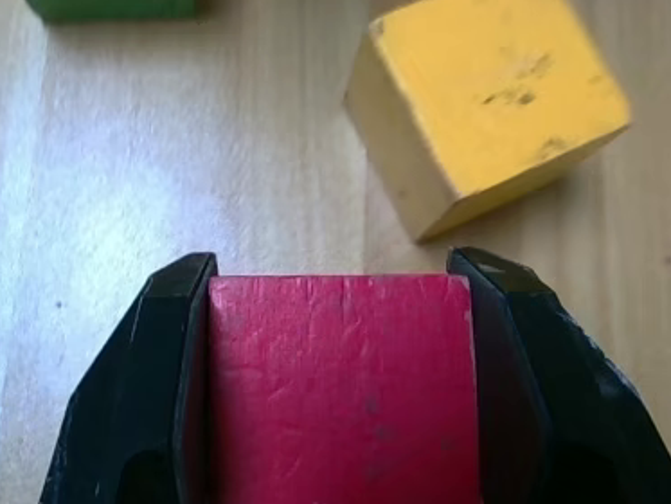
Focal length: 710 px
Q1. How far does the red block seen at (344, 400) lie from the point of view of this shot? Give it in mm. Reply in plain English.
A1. Depth: 103 millimeters.

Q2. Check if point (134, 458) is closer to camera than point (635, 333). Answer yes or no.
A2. yes

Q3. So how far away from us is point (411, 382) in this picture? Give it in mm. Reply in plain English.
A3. Looks like 104 millimeters.

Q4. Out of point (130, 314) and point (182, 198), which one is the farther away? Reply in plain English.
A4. Point (182, 198) is more distant.

